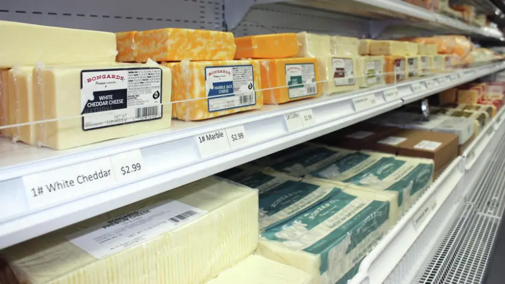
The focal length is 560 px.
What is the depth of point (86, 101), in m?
0.531
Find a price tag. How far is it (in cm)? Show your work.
Pixel: (68, 182)
Endpoints: (26, 194), (113, 171)
Size in the image = sqrt((113 - 26)^2 + (194 - 171)^2) = 90 px
Actual size ≈ 7.7 cm
Distance = focal length * actual size / size in the image = 560 * 7.7 / 90 = 47.9 cm
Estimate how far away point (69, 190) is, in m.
0.481
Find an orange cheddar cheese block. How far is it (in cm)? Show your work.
Pixel: (183, 45)
Endpoints: (133, 47), (234, 44)
Size in the image = sqrt((234 - 133)^2 + (47 - 44)^2) = 101 px
Actual size ≈ 12.1 cm
Distance = focal length * actual size / size in the image = 560 * 12.1 / 101 = 67.1 cm
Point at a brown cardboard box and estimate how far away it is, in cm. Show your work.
Pixel: (431, 146)
Endpoints: (398, 145), (457, 148)
Size in the image = sqrt((457 - 398)^2 + (148 - 145)^2) = 59 px
Actual size ≈ 13.3 cm
Distance = focal length * actual size / size in the image = 560 * 13.3 / 59 = 126.2 cm
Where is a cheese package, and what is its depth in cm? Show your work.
Pixel: (100, 102)
Endpoints: (33, 111), (169, 93)
Size in the image = sqrt((169 - 33)^2 + (111 - 93)^2) = 137 px
Actual size ≈ 13.1 cm
Distance = focal length * actual size / size in the image = 560 * 13.1 / 137 = 53.5 cm
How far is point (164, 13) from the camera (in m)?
0.928
